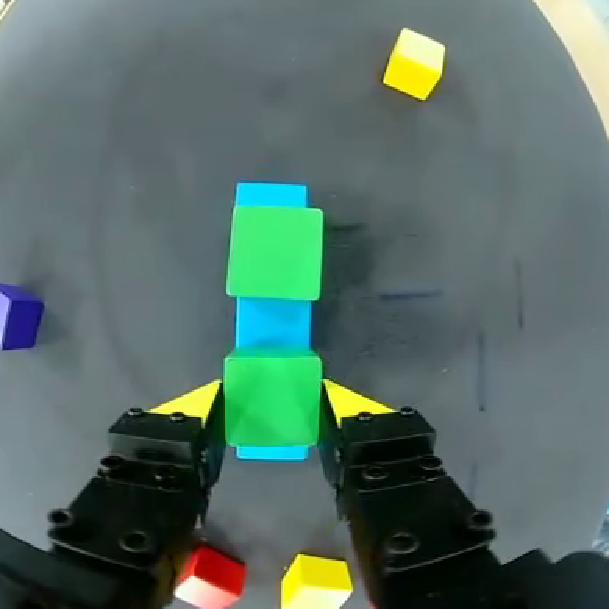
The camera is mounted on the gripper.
(1) How wide must the gripper open to fit around the green cube at (275, 249)? In cm, please.
Solution: 2.8
(2) Which is further into the scene, the purple cube at (11, 311) or the yellow cube at (414, 72)?
Solution: yellow cube
(3) how far is the green cube at (275, 249) from the purple cube at (11, 311) in real life
In cm, please.
Solution: 14.8
(4) Depth to the green cube at (275, 249), please. In cm, please.
Solution: 10.3
